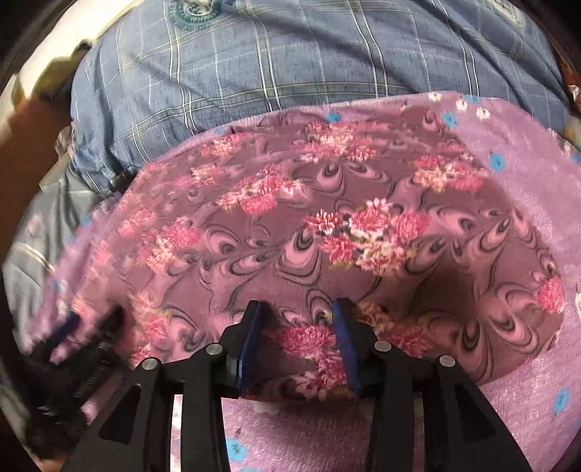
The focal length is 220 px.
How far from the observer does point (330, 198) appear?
0.148 metres

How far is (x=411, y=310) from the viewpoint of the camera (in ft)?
0.325

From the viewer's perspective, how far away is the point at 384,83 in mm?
222

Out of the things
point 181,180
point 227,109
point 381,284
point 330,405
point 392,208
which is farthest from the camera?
point 227,109

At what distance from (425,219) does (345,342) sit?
0.089 metres

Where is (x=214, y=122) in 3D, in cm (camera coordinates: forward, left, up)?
(29.3, 12.3, 19.4)

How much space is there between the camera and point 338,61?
0.713 ft

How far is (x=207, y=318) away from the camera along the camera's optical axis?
11.5cm

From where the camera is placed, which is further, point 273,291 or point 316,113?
point 316,113

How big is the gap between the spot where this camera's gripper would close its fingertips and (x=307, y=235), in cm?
4.4

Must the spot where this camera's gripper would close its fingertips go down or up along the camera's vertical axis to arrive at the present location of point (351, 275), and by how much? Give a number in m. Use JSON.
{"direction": "up", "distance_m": 0.022}

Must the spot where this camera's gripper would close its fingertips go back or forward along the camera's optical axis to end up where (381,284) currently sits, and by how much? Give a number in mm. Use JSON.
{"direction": "back", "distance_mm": 22}

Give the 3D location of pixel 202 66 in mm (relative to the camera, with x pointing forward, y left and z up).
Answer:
(242, 145, 284)

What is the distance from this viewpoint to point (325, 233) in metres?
0.129

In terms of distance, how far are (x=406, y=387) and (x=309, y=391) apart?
0.164ft

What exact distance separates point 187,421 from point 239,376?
1.05 inches

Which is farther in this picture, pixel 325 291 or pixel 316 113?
pixel 316 113

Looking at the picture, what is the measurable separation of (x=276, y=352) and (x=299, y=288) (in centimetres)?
3.4

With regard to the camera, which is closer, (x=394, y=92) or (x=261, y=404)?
(x=261, y=404)

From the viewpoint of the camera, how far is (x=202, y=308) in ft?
0.391

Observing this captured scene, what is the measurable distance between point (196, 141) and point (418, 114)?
31.1 cm

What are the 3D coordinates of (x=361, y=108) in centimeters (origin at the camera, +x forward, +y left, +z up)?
(23.8, -8.7, 17.9)

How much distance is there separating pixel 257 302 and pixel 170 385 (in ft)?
0.194

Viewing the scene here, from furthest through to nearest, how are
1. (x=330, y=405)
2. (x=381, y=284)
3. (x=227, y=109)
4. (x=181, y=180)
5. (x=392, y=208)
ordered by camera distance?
(x=227, y=109)
(x=181, y=180)
(x=392, y=208)
(x=381, y=284)
(x=330, y=405)

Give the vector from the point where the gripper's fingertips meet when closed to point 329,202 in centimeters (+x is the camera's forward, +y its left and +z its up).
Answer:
(1.6, -2.2, 6.6)

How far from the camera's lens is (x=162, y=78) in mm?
252

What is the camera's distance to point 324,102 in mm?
258
